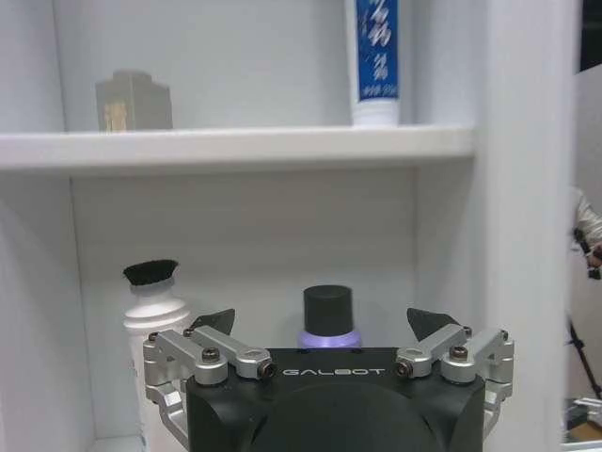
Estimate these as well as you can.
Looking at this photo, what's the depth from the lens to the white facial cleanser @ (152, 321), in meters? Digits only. 0.219
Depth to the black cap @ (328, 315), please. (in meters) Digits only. 0.239
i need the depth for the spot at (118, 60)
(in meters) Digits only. 0.269
